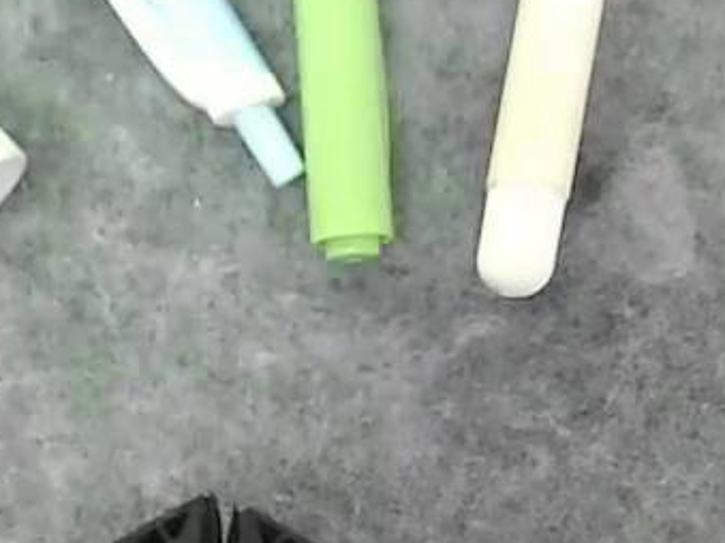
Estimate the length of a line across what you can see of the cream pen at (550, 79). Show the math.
Actual size ≈ 1.3 cm
Endpoints: (504, 71), (589, 86)
Size in the image = √((589 − 504)² + (86 − 71)²) = 86 px
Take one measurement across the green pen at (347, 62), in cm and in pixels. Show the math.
Actual size ≈ 1.2 cm
Endpoints: (298, 66), (383, 60)
Size in the image = √((383 − 298)² + (66 − 60)²) = 85 px
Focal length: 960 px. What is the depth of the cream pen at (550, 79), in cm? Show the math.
Depth = focal length × actual size / size in the image = 960 × 1.3 / 86 = 14.5 cm
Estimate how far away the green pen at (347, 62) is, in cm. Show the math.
Depth = focal length × actual size / size in the image = 960 × 1.2 / 85 = 13.6 cm
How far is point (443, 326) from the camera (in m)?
0.143
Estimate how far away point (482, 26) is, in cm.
14.7
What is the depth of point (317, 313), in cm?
14.0
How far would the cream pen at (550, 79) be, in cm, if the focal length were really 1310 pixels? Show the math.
Depth = focal length × actual size / size in the image = 1310 × 1.3 / 86 = 19.8 cm
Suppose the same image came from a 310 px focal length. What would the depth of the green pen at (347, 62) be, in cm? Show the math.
Depth = focal length × actual size / size in the image = 310 × 1.2 / 85 = 4.4 cm
